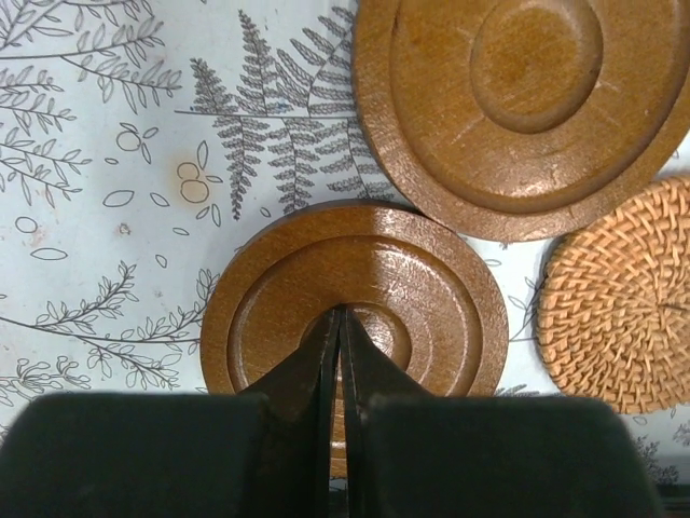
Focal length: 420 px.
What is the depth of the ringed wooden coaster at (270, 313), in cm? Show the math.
True size ≈ 9.8 cm
Edge pixels: (212, 296), (503, 299)
Size in the image = √((503 − 212)² + (299 − 296)²) = 291 px
Depth = focal length × true size ÷ size in the image = 420 × 9.8 ÷ 291 = 14.1 cm
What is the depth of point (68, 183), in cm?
13.1
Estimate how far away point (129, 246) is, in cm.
14.0
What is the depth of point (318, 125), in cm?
13.2
